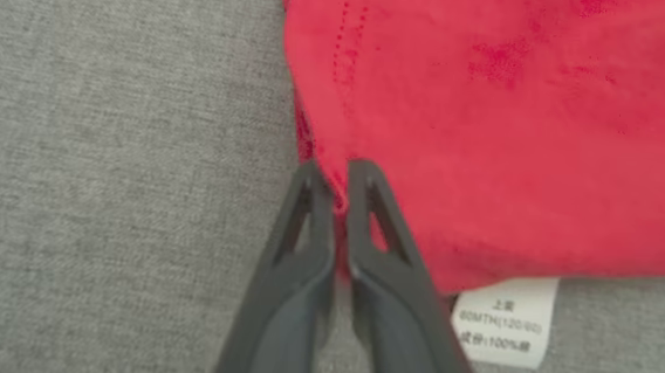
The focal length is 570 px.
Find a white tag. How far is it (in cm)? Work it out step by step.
Pixel: (502, 311)
Opposite edges: (497, 363), (507, 280)
Span in the image = sqrt((507 - 497)^2 + (363 - 280)^2) = 84 px
Real span ≈ 2.1 cm
Depth = focal length * real span / span in the image = 570 * 2.1 / 84 = 14.2 cm
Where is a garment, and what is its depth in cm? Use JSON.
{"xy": [649, 95], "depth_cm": 17.0}
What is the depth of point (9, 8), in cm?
15.4
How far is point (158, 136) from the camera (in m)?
0.147
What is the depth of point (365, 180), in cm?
9.7
